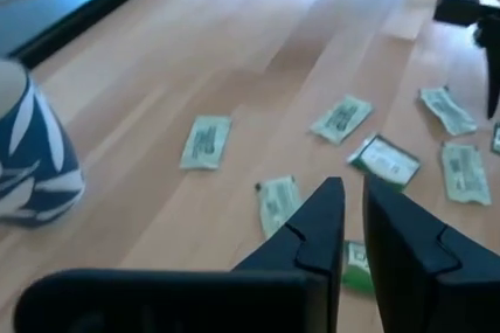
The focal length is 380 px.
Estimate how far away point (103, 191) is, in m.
0.31
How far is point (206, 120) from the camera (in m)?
0.36
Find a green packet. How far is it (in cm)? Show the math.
Location: (356, 275)
Endpoints: (358, 242), (358, 291)
Size in pixels = 291 - 242 = 49 px
Physical size ~ 3.4 cm
Depth = focal length * physical size / size in pixels = 380 * 3.4 / 49 = 26.4 cm
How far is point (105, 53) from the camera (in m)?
0.43
